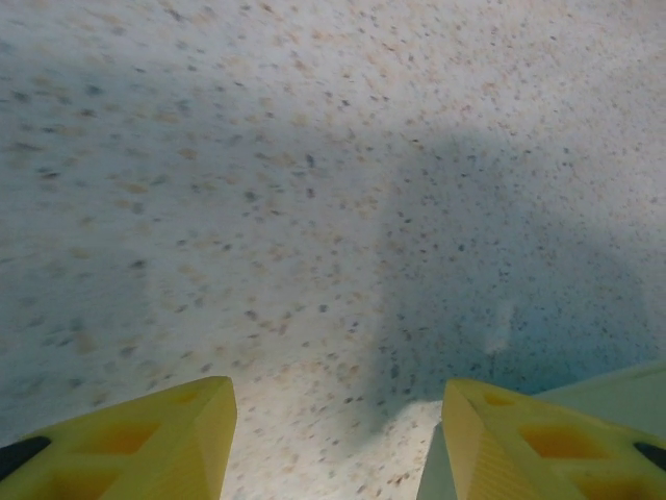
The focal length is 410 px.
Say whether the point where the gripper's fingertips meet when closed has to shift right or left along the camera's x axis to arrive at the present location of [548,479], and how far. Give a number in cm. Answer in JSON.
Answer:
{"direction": "right", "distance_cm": 2.7}

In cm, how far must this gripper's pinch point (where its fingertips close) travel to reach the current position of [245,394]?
4.3

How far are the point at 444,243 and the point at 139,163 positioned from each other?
0.397 feet

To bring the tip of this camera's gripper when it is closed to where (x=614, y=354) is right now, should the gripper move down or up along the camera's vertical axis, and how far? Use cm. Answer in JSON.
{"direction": "down", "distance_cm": 2.7}

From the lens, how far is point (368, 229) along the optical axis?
0.506 ft

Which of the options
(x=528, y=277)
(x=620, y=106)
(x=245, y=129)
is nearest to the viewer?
(x=245, y=129)

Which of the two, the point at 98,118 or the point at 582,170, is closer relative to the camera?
the point at 98,118

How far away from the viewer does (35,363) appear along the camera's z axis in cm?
9.8

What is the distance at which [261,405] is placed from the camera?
0.413 feet

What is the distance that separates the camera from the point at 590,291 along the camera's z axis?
0.751ft

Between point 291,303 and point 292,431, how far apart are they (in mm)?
41

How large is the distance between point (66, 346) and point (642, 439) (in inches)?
4.83

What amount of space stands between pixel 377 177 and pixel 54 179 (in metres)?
0.106

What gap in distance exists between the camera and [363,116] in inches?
6.27

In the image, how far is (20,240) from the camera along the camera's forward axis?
3.92 inches

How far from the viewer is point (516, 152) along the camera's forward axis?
20.8 centimetres

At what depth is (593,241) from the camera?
23.7 centimetres

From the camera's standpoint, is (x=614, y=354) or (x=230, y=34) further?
(x=614, y=354)

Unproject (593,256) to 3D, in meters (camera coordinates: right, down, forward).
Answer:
(0.153, 0.004, 0.235)

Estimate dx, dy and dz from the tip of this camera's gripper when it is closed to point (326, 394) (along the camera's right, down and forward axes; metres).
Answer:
(-0.004, 0.015, 0.044)

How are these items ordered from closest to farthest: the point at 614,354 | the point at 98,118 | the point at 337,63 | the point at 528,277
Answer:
the point at 98,118
the point at 337,63
the point at 528,277
the point at 614,354

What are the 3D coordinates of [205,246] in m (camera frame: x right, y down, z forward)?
(-0.039, -0.001, 0.123)

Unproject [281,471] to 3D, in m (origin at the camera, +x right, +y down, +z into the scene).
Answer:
(-0.016, 0.070, 0.127)

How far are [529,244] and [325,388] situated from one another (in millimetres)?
132

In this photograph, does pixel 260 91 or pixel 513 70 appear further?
pixel 513 70

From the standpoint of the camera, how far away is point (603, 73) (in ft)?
0.880

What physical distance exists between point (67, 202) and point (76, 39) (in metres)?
0.046
